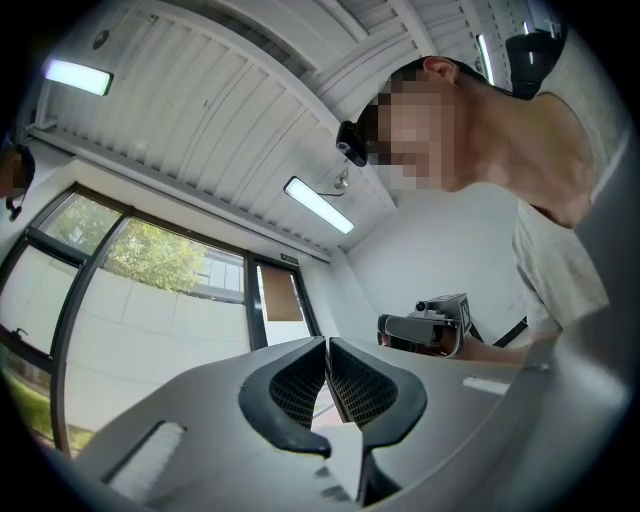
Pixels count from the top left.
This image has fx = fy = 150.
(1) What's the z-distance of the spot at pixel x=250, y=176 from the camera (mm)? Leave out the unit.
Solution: 1528
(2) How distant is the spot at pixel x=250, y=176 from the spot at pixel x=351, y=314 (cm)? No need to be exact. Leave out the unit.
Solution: 229
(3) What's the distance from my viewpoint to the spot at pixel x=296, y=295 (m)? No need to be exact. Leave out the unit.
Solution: 2.11
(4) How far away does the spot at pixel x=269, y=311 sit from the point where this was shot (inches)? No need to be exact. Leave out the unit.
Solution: 63
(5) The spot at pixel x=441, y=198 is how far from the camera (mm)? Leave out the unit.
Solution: 1967
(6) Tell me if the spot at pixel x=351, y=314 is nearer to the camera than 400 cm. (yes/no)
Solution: Yes.
